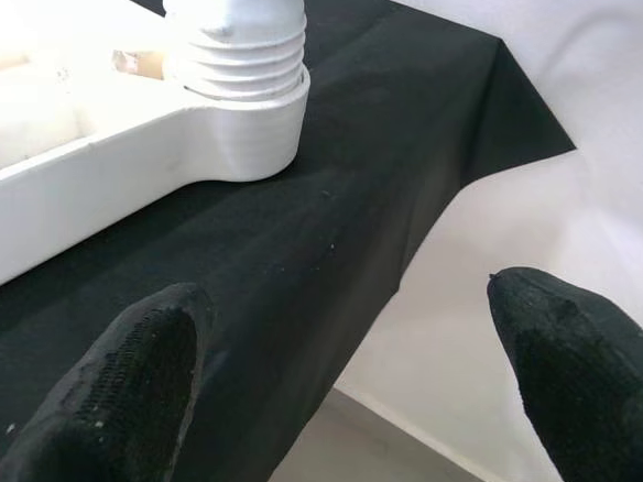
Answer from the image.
### Report the depth value at the spot at pixel column 13, row 307.
0.172 m

### How far does the spot at pixel column 380, row 408 lie from the point of view of this shot?
0.818 m

### Out of the spot at pixel column 347, row 8 and the spot at pixel column 406, row 127, which is closer in?
the spot at pixel column 406, row 127

### Range to the spot at pixel column 228, row 197?
0.229 m

### What's the distance to the spot at pixel column 3, row 248 from the camera position?
0.166 m

### The spot at pixel column 403, row 133: less than 0.2 m from camera?
no

### What is the direct line distance between the spot at pixel column 3, row 248 and the spot at pixel column 228, row 197?
0.098 m

